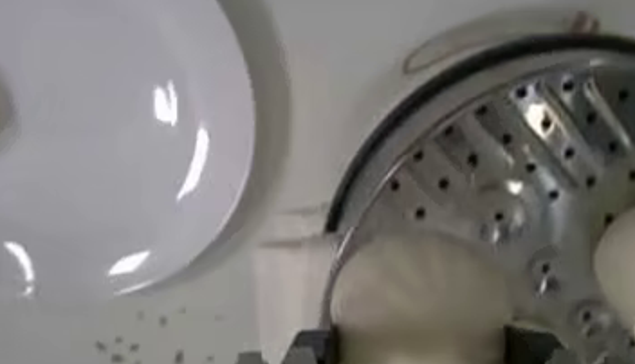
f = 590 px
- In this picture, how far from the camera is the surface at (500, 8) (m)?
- 0.457m.
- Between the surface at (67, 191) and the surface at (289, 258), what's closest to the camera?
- The surface at (289, 258).
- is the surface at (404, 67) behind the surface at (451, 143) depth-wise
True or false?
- True.
